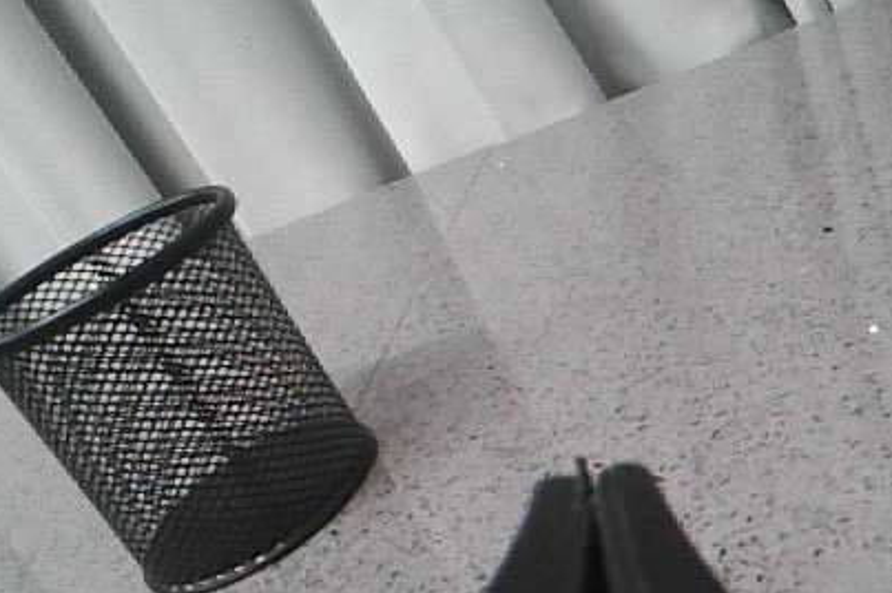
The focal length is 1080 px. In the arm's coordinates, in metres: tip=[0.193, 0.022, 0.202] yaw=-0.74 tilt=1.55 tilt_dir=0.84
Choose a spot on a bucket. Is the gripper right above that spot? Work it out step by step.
Bucket: pixel (171, 392)
Spot straight below the gripper: below the image
Gap right in the image: about -0.135 m
Gap up in the image: about 0.170 m
Image right, in the arm's axes = (cos(yaw), sin(yaw)) = (cos(-0.74), sin(-0.74)) = (0.738, -0.674)
Image up, in the arm's axes = (-sin(yaw), cos(yaw)) = (0.674, 0.738)
Move = gap right * image right + gap up * image up = -0.135 * (0.738, -0.674) + 0.170 * (0.674, 0.738) = (0.015, 0.216) m
Target = tip + move = (0.193, 0.022) + (0.015, 0.216) = (0.208, 0.238) m
Length of the move = sqrt(0.015^2 + 0.216^2) = 0.217 m
Lined up (within 0.02 m)? 0.217 >= 0.02, so no
